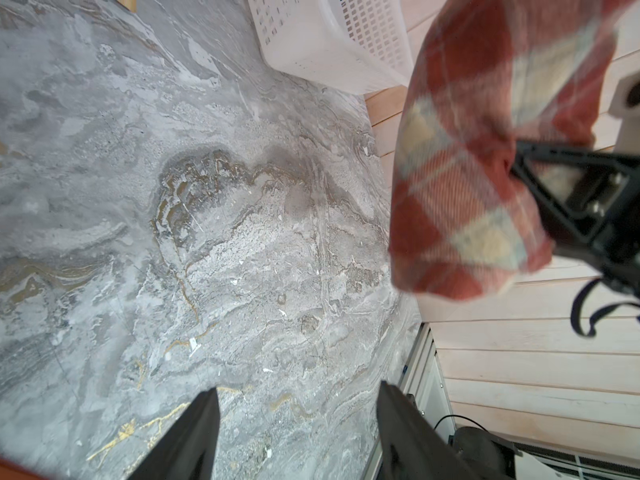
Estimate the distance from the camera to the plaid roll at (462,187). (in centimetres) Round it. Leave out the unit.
19
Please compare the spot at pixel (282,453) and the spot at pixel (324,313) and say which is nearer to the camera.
spot at pixel (282,453)
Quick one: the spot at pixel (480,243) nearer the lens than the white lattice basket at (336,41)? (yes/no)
Yes
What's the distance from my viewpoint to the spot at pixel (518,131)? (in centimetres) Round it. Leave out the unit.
20
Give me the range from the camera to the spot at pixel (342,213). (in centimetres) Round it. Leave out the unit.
42
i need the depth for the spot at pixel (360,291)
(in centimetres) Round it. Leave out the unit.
42
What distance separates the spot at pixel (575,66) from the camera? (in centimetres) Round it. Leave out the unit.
18
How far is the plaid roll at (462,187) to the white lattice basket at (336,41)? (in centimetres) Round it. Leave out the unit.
18
